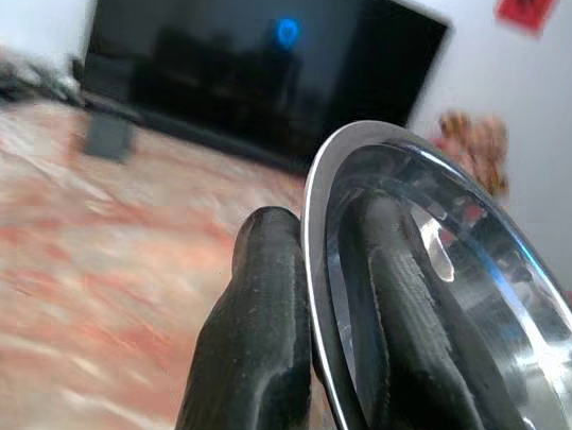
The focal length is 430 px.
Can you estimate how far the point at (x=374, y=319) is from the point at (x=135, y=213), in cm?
Straight-line distance, the point at (x=135, y=213) to the point at (x=374, y=319): 45 centimeters.

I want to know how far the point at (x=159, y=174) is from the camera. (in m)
The point at (x=159, y=174) sits 0.62 meters from the camera.

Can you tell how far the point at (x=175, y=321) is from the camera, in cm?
Along the camera's viewing axis, the point at (x=175, y=321) is 34 centimeters out.

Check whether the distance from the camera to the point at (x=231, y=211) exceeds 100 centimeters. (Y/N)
N

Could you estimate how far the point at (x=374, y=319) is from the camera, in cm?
In this image, the depth of the point at (x=374, y=319) is roughly 7 centimeters.

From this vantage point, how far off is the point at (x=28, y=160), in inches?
From the viewpoint of this photo, the point at (x=28, y=160) is 20 inches away.

